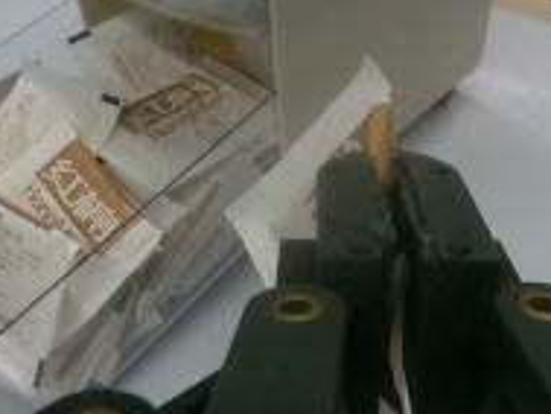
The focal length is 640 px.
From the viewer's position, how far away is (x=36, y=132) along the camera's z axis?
9.36 inches

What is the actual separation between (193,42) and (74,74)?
5.2 centimetres

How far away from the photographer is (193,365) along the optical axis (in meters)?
0.24

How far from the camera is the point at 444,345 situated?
0.08m

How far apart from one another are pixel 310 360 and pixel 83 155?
0.589 feet

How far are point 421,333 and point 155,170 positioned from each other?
0.16 metres

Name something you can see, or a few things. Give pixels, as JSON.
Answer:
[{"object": "packet", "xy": [345, 138]}]

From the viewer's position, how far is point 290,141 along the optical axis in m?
0.23

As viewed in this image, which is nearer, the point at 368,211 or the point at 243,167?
the point at 368,211

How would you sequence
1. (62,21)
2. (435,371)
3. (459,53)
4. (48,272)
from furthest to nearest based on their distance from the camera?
(459,53), (62,21), (48,272), (435,371)

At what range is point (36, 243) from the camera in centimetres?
20.1

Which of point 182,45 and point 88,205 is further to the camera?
point 182,45

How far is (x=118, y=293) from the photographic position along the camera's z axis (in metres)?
0.21

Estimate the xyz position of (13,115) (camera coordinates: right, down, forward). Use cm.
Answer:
(-9.8, -3.5, 24.3)

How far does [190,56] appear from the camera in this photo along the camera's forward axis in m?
0.27

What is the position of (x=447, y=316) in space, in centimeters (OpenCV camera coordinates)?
(2.1, 1.3, 7.6)

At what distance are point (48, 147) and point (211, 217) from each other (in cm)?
6.5

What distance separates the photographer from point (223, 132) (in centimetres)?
23.9
